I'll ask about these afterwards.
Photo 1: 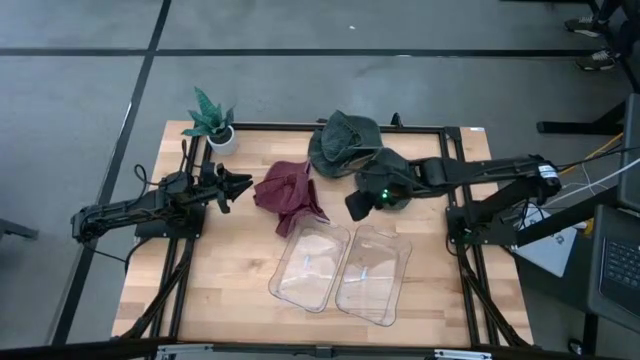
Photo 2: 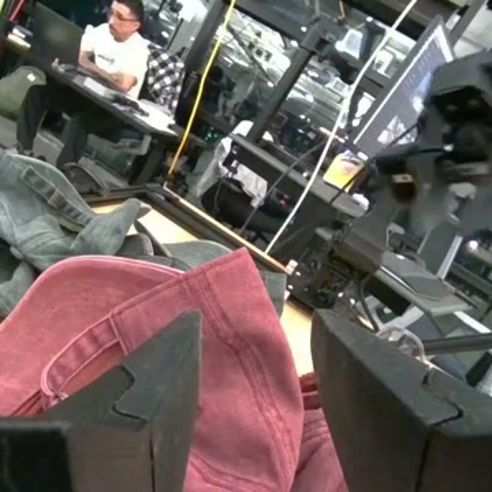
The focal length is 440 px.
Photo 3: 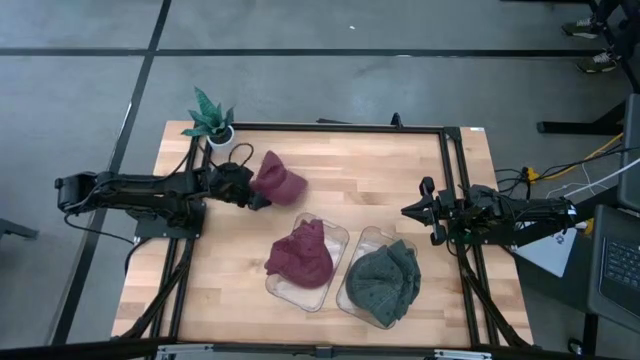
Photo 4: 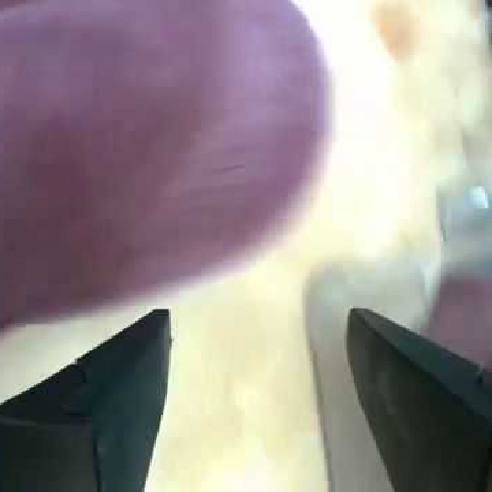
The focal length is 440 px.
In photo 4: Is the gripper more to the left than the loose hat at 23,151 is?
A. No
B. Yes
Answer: A
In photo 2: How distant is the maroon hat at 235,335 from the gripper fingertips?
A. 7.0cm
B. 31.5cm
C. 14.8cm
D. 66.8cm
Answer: C
